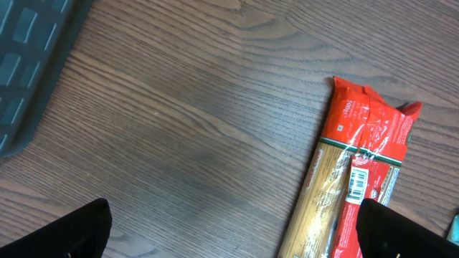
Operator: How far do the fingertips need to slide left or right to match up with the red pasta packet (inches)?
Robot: right: 5.6 in
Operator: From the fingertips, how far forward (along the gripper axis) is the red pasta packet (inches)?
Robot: 4.7 in
